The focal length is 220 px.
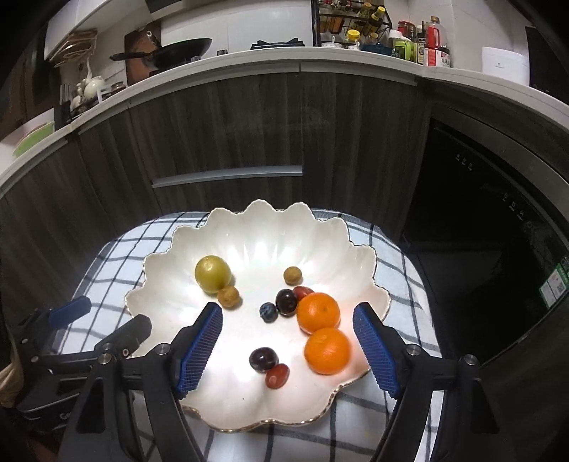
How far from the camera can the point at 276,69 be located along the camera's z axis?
0.462 metres

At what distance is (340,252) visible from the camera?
0.859 feet

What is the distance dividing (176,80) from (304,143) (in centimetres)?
45.8

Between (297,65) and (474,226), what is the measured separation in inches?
24.19

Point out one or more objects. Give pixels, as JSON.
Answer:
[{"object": "wok", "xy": [177, 53]}]

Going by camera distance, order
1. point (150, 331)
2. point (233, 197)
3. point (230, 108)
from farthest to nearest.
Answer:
1. point (233, 197)
2. point (230, 108)
3. point (150, 331)

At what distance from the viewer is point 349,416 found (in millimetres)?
158

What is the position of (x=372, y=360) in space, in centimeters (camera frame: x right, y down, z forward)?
(3.7, 5.1, 8.2)

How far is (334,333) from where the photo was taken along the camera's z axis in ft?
0.609

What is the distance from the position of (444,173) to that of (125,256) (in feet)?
2.585

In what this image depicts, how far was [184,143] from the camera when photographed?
24.19 inches

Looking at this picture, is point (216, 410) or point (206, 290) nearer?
point (216, 410)

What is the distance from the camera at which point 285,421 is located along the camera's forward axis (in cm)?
12.0

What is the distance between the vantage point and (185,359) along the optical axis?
6.8 cm

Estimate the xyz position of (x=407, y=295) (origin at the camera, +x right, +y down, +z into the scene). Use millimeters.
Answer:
(155, 65, 251)

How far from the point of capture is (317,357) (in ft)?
0.569

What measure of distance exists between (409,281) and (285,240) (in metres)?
0.187

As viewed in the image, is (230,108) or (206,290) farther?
(230,108)
